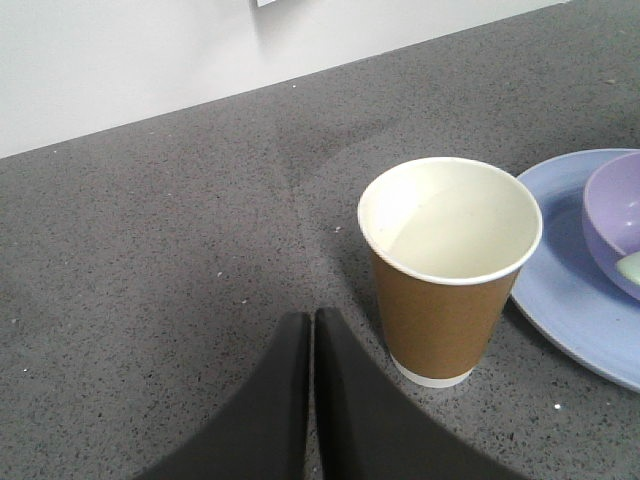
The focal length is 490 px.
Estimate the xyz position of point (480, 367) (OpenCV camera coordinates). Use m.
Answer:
(0.111, 0.097, 0.322)

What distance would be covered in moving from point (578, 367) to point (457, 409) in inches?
3.26

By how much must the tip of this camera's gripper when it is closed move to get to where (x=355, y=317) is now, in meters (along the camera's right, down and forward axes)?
(0.034, 0.042, 0.238)

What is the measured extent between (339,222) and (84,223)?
239 mm

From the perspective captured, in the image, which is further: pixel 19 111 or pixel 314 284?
pixel 19 111

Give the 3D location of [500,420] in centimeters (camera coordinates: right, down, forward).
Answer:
(11.4, 12.1, 29.7)

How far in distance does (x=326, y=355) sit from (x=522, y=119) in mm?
471

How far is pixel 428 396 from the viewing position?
31.2 centimetres

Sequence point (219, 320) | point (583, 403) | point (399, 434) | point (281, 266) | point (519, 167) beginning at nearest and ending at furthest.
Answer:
1. point (399, 434)
2. point (583, 403)
3. point (219, 320)
4. point (281, 266)
5. point (519, 167)

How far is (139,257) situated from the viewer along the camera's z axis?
0.426 m

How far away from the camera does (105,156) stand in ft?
1.778

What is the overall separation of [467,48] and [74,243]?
49.7 cm

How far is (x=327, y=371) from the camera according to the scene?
0.092m

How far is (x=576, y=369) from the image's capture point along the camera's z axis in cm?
31.3

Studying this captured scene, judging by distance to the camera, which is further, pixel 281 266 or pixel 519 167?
pixel 519 167

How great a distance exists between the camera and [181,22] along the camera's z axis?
53.1 centimetres

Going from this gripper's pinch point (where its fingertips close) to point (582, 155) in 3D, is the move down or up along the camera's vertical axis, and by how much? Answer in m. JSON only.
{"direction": "up", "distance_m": 0.081}

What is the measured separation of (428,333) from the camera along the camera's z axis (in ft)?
0.885

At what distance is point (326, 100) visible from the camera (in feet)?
1.868

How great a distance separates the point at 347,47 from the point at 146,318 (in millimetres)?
408

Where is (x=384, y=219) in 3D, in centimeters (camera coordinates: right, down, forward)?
(4.3, 0.1, 27.8)

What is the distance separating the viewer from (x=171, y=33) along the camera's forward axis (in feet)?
1.758

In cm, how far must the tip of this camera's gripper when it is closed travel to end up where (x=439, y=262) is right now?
19.9

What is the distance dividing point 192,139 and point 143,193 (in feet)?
0.303

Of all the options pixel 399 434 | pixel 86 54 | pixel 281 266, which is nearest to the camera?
pixel 399 434

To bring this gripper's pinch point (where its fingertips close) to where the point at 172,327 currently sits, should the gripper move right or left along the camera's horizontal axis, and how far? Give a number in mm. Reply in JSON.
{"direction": "left", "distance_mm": 102}
